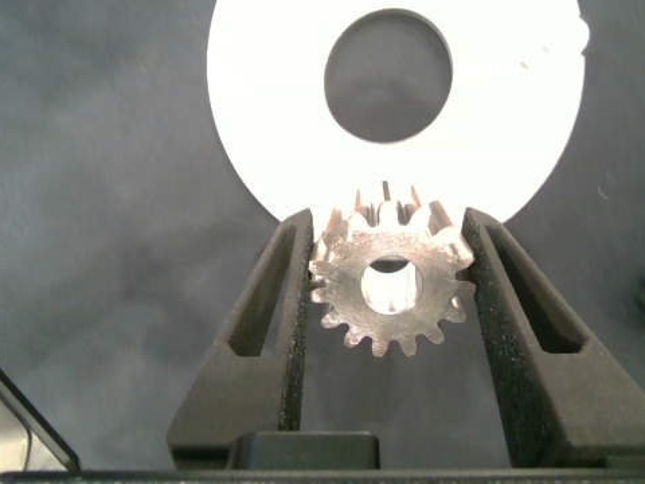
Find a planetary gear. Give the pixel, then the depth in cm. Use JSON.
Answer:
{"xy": [390, 285], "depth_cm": 11.1}

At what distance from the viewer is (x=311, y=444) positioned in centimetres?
5.8

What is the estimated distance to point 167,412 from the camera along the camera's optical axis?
0.218 metres

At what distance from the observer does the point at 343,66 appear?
6.66 inches

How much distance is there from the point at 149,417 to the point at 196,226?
10.2cm

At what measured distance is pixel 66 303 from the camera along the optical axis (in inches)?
8.39

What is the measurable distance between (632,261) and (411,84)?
11.4 centimetres

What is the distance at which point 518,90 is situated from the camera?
0.155m

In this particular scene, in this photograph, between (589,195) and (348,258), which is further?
(589,195)

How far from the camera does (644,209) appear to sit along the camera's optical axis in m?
0.164

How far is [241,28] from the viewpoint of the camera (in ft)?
0.541

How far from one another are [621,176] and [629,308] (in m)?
0.056

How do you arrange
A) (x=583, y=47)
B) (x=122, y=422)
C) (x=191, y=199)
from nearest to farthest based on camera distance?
(x=583, y=47) < (x=191, y=199) < (x=122, y=422)

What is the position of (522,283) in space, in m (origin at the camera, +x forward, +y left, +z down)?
(0.092, -0.043, 0.009)

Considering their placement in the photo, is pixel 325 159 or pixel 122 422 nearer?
pixel 325 159

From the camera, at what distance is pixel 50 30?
0.185 meters

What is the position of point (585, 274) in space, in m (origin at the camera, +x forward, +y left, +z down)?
(0.173, -0.108, 0.014)
